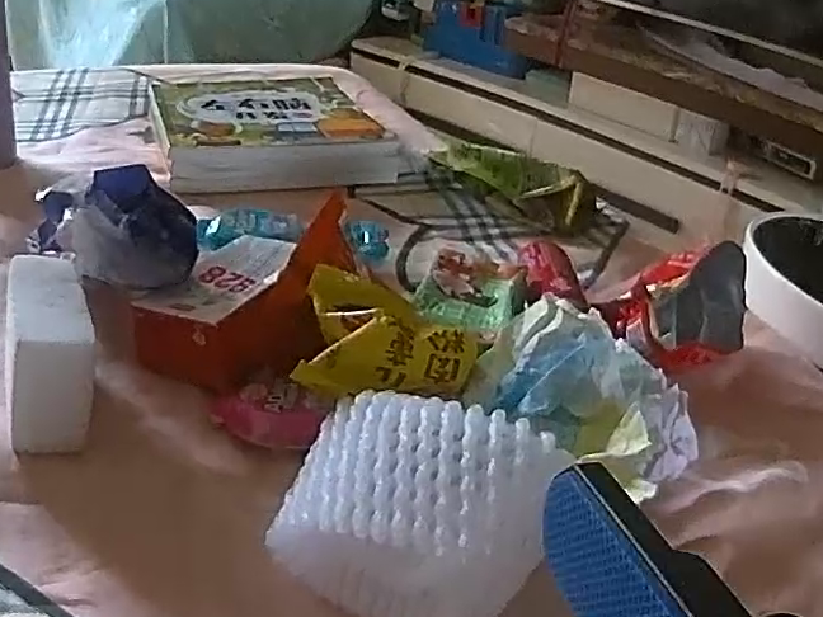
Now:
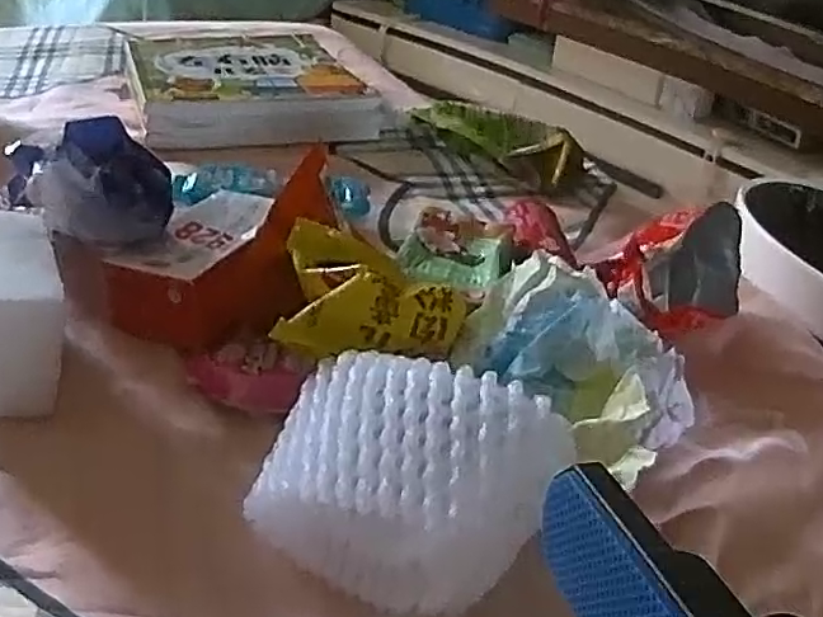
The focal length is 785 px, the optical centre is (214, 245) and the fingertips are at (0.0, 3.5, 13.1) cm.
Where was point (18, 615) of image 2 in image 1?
out of view
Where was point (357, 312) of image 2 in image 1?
[374, 355]
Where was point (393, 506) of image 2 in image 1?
[406, 535]
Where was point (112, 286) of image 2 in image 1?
[139, 328]
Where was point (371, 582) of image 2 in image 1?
[385, 607]
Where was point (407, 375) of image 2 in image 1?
[420, 413]
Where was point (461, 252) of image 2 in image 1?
[475, 293]
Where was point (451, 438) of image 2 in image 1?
[461, 472]
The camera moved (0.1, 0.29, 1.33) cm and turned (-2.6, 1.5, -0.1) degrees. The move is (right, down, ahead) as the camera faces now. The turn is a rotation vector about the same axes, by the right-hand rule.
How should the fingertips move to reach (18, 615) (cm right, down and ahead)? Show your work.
Same point in image 1: out of view, so can't triangulate
Depth by eye ~ 19.0 cm
Right of the camera ~ -5.3 cm
Down from the camera ~ 10.0 cm
From the fingertips = (right, down, depth) - fingertips = (-5.3, 10.0, 19.0) - (0.0, 3.5, 13.1) = (-5.3, 6.5, 5.9) cm
Would closing now pinch that exact spot? no
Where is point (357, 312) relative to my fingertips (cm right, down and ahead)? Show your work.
Same point in image 1: (374, 355)
Lens distortion: small
Without the rotation = (374, 355) rotated by (2.6, -1.5, 0.1) degrees = (352, 319)
Parallax in y = 319 - 312 = 7 px, too small to triangulate
Depth by eye ~ 23.7 cm
Right of the camera = (x - centre x) * depth / focal length = (357 - 214) * 23.7 / 785 = 4.3 cm
Down from the camera = (y - centre y) * depth / focal length = (312 - 245) * 23.7 / 785 = 2.0 cm
From the fingertips = (right, down, depth) - fingertips = (4.3, 2.0, 23.7) - (0.0, 3.5, 13.1) = (4.3, -1.5, 10.6) cm
Would closing now pinch that exact spot? no
